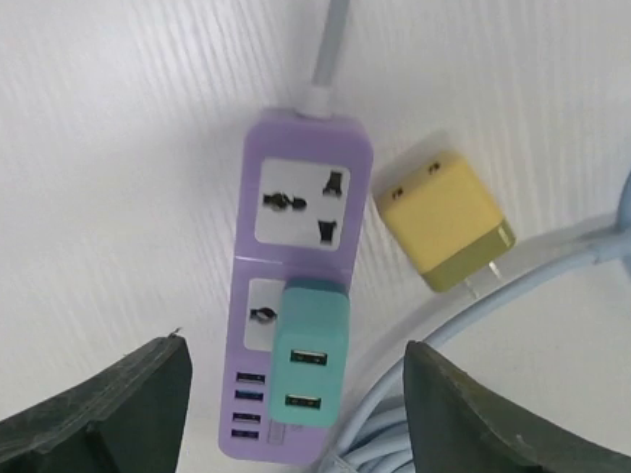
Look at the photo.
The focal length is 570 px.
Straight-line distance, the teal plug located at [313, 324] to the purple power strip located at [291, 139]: 7.0 cm.
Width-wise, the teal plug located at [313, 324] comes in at 2.4 cm.
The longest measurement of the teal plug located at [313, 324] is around 5.5 cm.
